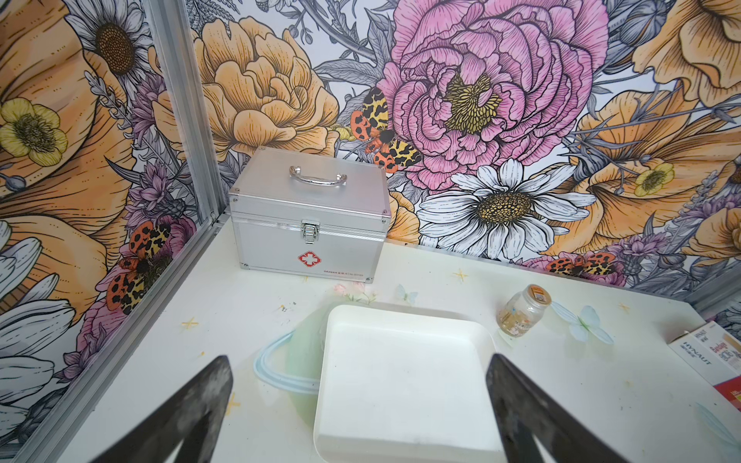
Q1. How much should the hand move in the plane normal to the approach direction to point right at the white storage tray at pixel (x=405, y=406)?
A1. In gripper coordinates, pointing the fingers straight at the white storage tray at pixel (x=405, y=406) calls for a shift of 6.0 cm right and 29.5 cm down.

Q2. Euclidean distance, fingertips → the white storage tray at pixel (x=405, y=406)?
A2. The straight-line distance between the gripper tips and the white storage tray at pixel (x=405, y=406) is 34.0 cm.

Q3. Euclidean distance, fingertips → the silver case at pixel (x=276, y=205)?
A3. The straight-line distance between the gripper tips and the silver case at pixel (x=276, y=205) is 34.2 cm.

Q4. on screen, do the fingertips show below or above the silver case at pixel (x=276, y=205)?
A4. In the photo, the fingertips are below the silver case at pixel (x=276, y=205).

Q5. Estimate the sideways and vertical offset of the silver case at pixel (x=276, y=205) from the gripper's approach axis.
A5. The alignment correction needed for the silver case at pixel (x=276, y=205) in the gripper's own frame is 13.3 cm left and 6.8 cm down.

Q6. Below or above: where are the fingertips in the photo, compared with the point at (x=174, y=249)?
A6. The fingertips appear below the point at (x=174, y=249) in the photo.

